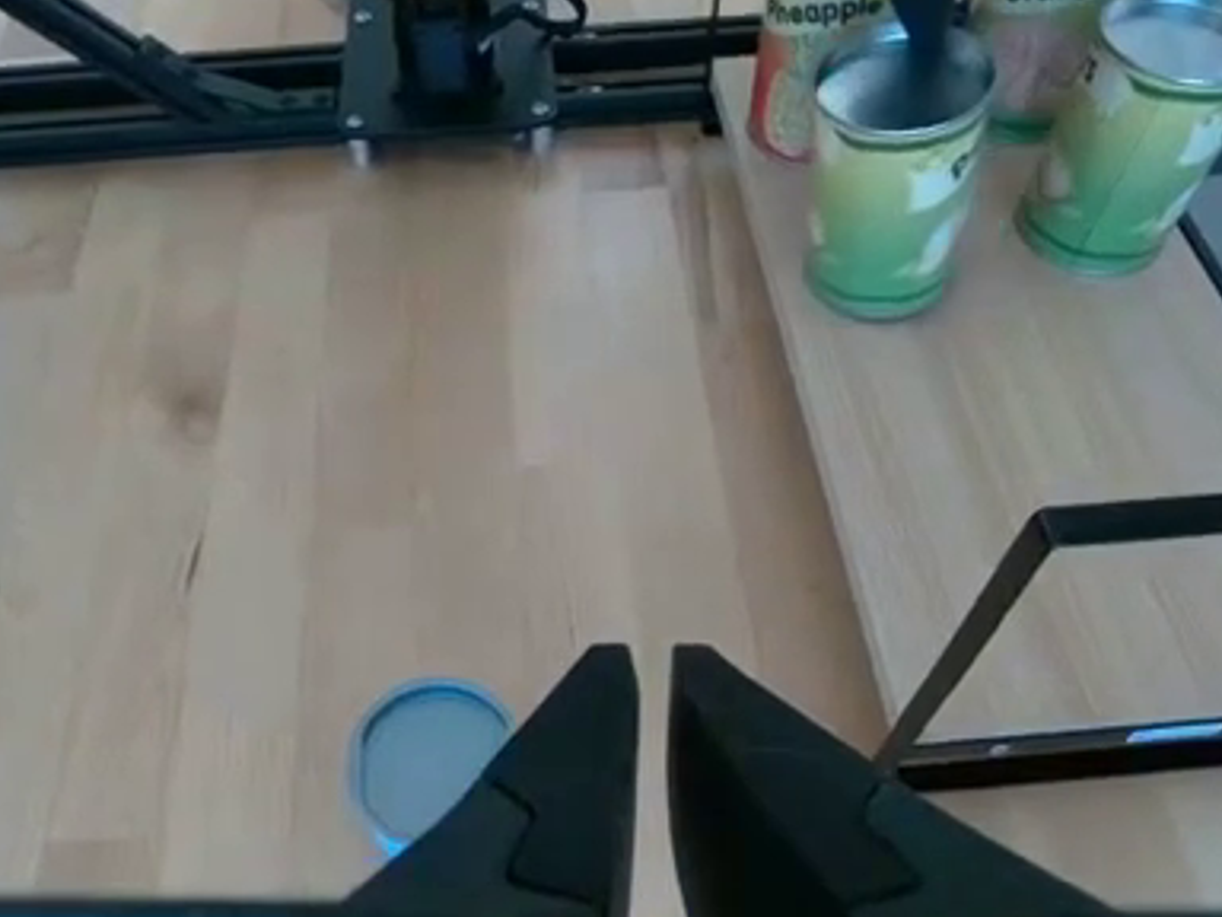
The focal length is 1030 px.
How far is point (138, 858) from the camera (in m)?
0.388
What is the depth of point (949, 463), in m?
0.418
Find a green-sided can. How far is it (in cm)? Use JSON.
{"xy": [1188, 49], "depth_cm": 40.8}
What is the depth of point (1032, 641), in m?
0.373
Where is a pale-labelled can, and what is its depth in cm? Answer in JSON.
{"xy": [1045, 42], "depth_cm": 48.2}
